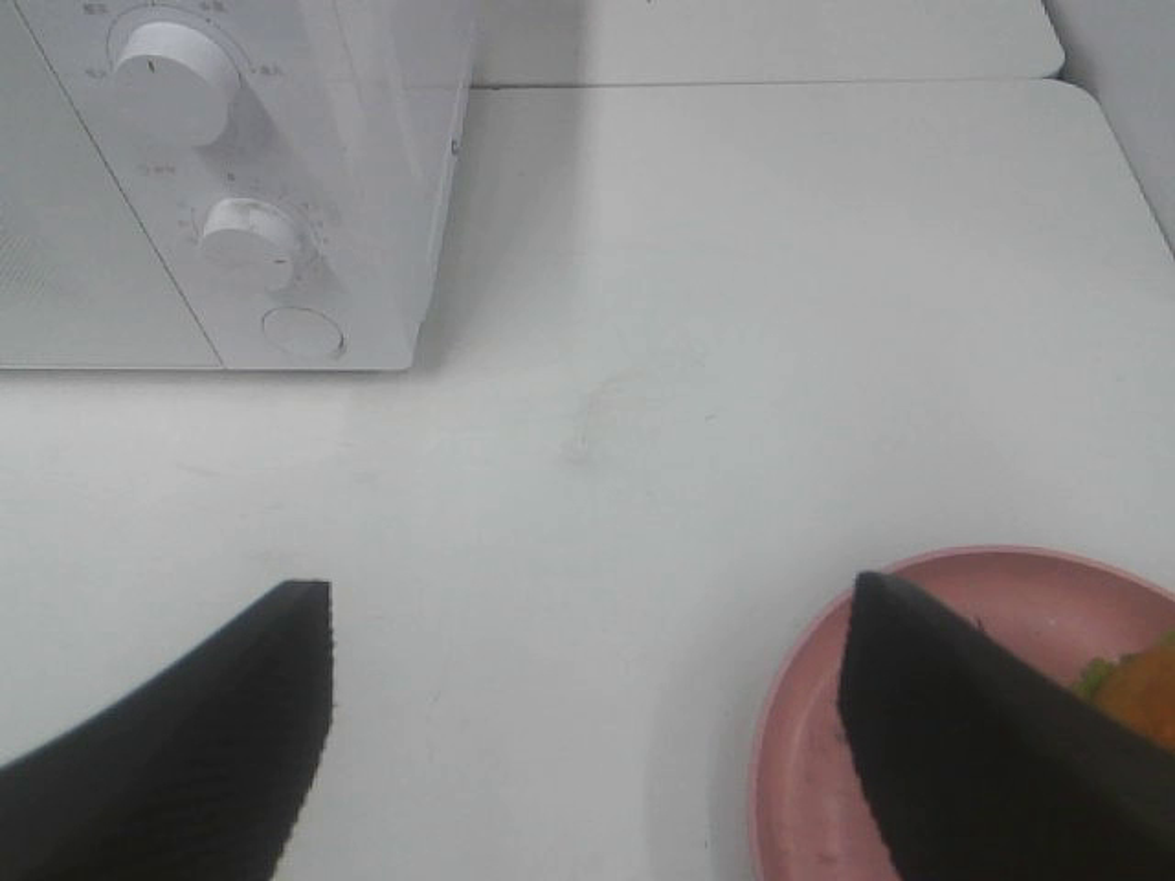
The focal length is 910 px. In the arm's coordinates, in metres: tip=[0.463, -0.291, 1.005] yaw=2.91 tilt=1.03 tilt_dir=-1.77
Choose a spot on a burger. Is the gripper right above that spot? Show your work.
Burger: pixel (1148, 691)
Spot straight below the gripper: below the picture
Error right in the picture ~ 0.162 m
Error up in the picture ~ 0.050 m
Picture right, in the arm's axes = (cos(yaw), sin(yaw)) = (cos(2.91), sin(2.91)) = (-0.973, 0.230)
Picture up, in the arm's axes = (-sin(yaw), cos(yaw)) = (-0.230, -0.973)
Move = error right * picture right + error up * picture up = 0.162 * (-0.973, 0.230) + 0.050 * (-0.230, -0.973) = (-0.169, -0.011) m
Target = tip + move = (0.463, -0.291) + (-0.169, -0.011) = (0.294, -0.302) m
Length of the move = sqrt((-0.169)**2 + (-0.011)**2) = 0.169 m
Lined up (within 0.02 m)? 0.169 >= 0.02, so no
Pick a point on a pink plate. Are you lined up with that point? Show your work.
Pink plate: pixel (799, 753)
Spot straight below the gripper: below the picture
Error right in the picture ~ 0.072 m
Error up in the picture ~ 0.058 m
Picture right, in the arm's axes = (cos(yaw), sin(yaw)) = (cos(2.91), sin(2.91)) = (-0.973, 0.230)
Picture up, in the arm's axes = (-sin(yaw), cos(yaw)) = (-0.230, -0.973)
Move = error right * picture right + error up * picture up = 0.072 * (-0.973, 0.230) + 0.058 * (-0.230, -0.973) = (-0.083, -0.040) m
Target = tip + move = (0.463, -0.291) + (-0.083, -0.040) = (0.380, -0.331) m
Length of the move = sqrt((-0.083)**2 + (-0.040)**2) = 0.092 m
Lined up (within 0.02 m)? 0.092 >= 0.02, so no
